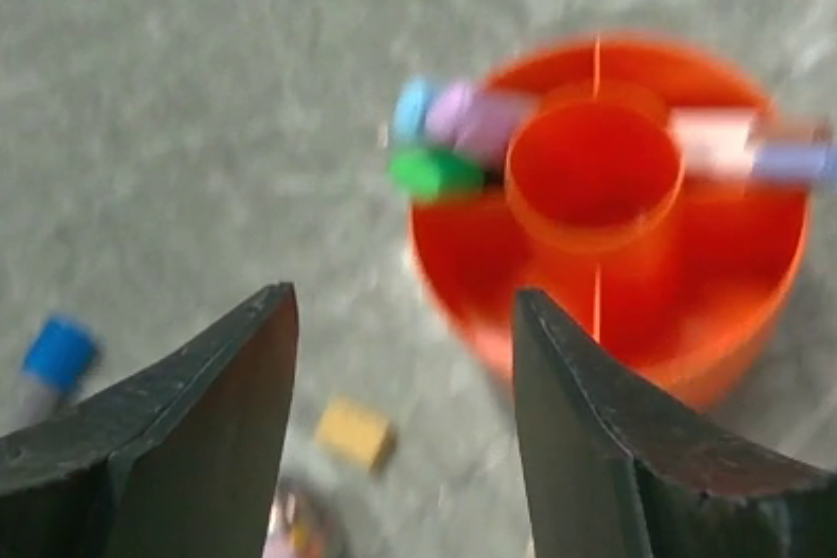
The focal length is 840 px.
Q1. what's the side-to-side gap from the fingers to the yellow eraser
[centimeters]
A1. Left by 2.7 centimeters

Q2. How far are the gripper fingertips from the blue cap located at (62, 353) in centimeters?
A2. Around 34.1 centimeters

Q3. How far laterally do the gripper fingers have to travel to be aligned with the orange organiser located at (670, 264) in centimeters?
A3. Right by 10.0 centimeters

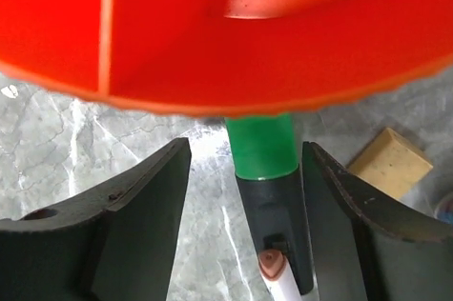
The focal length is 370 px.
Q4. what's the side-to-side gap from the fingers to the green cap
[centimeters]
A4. Right by 0.7 centimeters

